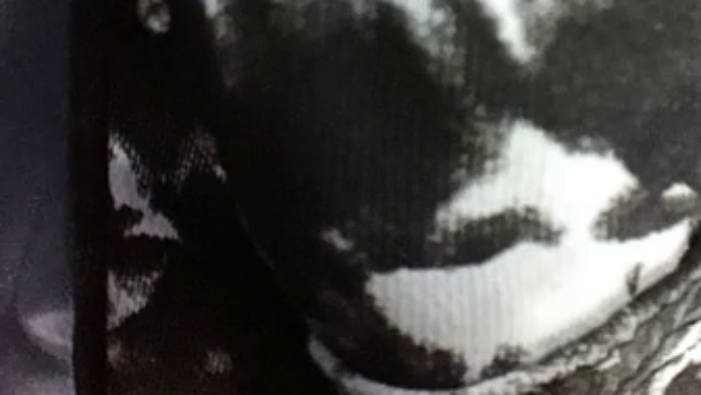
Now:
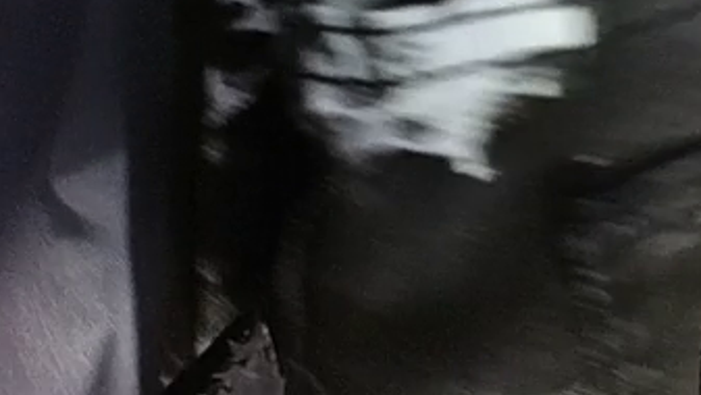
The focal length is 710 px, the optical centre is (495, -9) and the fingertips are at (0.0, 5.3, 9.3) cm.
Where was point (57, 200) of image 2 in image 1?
[28, 346]
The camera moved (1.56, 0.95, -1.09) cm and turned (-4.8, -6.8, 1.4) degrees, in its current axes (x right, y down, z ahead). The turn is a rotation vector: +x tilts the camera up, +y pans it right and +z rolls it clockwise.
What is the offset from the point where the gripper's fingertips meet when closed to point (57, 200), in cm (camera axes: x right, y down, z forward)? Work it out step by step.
Match in image 1: (28, 346)
Lens distortion: too large to triangulate
Estimated depth ~ 12.5 cm
Right of the camera ~ -9.2 cm
Down from the camera ~ 4.4 cm
From the fingertips = (right, down, depth) - fingertips = (-9.2, 4.4, 12.5) - (0.0, 5.3, 9.3) = (-9.2, -0.9, 3.2) cm
Is that point where the fingertips would close? no
